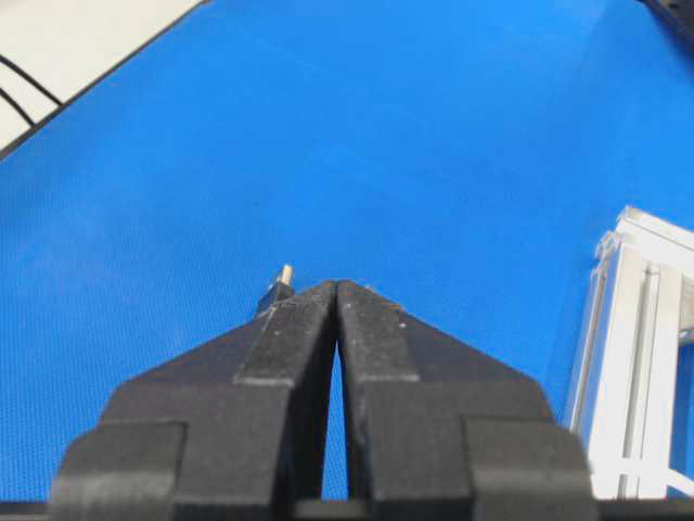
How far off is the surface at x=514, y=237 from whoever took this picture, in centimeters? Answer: The camera is 33.0 centimeters from the surface at x=514, y=237.
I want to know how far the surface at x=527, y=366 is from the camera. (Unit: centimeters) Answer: Looks like 28.2 centimeters.
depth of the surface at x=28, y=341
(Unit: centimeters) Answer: I'd say 24.3 centimeters.
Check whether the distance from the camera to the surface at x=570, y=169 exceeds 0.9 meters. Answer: No.
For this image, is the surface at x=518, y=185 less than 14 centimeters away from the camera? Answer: No.
